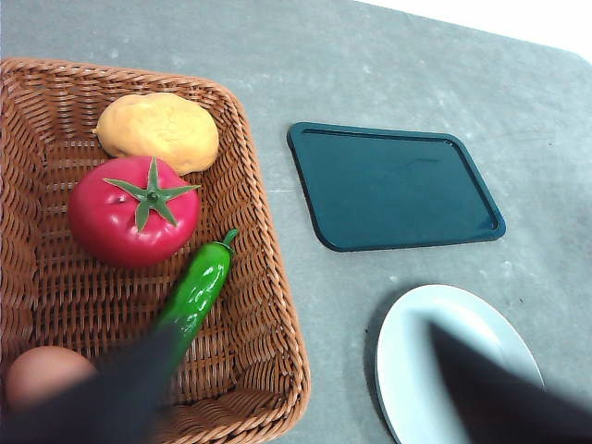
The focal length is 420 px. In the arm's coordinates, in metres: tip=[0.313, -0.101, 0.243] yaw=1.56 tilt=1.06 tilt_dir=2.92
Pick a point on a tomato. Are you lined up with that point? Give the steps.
Tomato: pixel (135, 214)
Where the gripper would land if it went straight down: (211, 434)
Offset right in the image ≈ -0.069 m
Offset up in the image ≈ 0.119 m
Image right, in the arm's axes = (cos(yaw), sin(yaw)) = (cos(1.56), sin(1.56)) = (0.011, 1.000)
Image up, in the arm's axes = (-sin(yaw), cos(yaw)) = (-1.000, 0.011)
Move = offset right * image right + offset up * image up = -0.069 * (0.011, 1.000) + 0.119 * (-1.000, 0.011) = (-0.120, -0.068) m
New position = tip + move = (0.313, -0.101) + (-0.120, -0.068) = (0.193, -0.169) m
Distance to move = sqrt((-0.120)^2 + (-0.068)^2) = 0.138 m
Lined up (within 0.02 m)? 0.138 >= 0.02, so no
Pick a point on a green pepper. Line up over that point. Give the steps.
Green pepper: pixel (196, 290)
Where the gripper would land if it went straight down: (211, 434)
Offset right in the image ≈ -0.021 m
Offset up in the image ≈ 0.095 m
Image right, in the arm's axes = (cos(yaw), sin(yaw)) = (cos(1.56), sin(1.56)) = (0.011, 1.000)
Image up, in the arm's axes = (-sin(yaw), cos(yaw)) = (-1.000, 0.011)
Move = offset right * image right + offset up * image up = -0.021 * (0.011, 1.000) + 0.095 * (-1.000, 0.011) = (-0.095, -0.020) m
New position = tip + move = (0.313, -0.101) + (-0.095, -0.020) = (0.218, -0.121) m
Distance to move = sqrt((-0.095)^2 + (-0.020)^2) = 0.097 m
Lined up to begin with (within 0.02 m)? 0.097 >= 0.02, so no
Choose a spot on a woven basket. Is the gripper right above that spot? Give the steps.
Woven basket: pixel (269, 277)
Where the gripper would land if it went straight down: (211, 434)
Offset right in the image ≈ 0.027 m
Offset up in the image ≈ 0.105 m
Image right, in the arm's axes = (cos(yaw), sin(yaw)) = (cos(1.56), sin(1.56)) = (0.011, 1.000)
Image up, in the arm's axes = (-sin(yaw), cos(yaw)) = (-1.000, 0.011)
Move = offset right * image right + offset up * image up = 0.027 * (0.011, 1.000) + 0.105 * (-1.000, 0.011) = (-0.105, 0.028) m
New position = tip + move = (0.313, -0.101) + (-0.105, 0.028) = (0.208, -0.073) m
Distance to move = sqrt((-0.105)^2 + 0.028^2) = 0.109 m
Lined up (within 0.02 m)? 0.109 >= 0.02, so no
